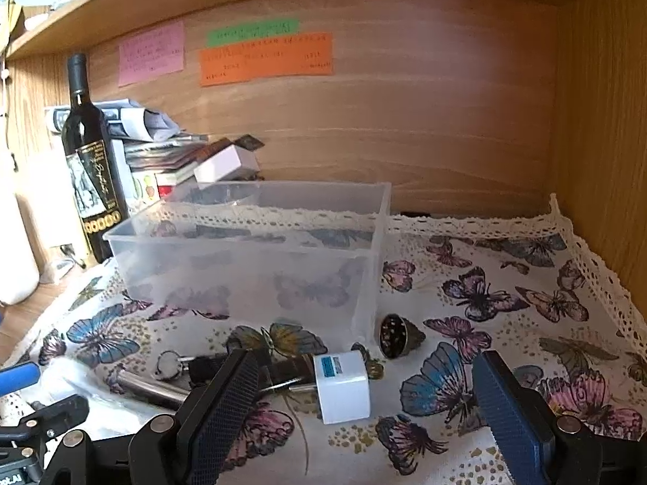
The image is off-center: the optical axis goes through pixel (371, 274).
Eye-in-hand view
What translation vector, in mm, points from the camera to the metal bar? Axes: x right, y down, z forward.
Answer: (-144, 81, 187)
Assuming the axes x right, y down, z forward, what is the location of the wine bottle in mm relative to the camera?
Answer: (-335, -131, 298)
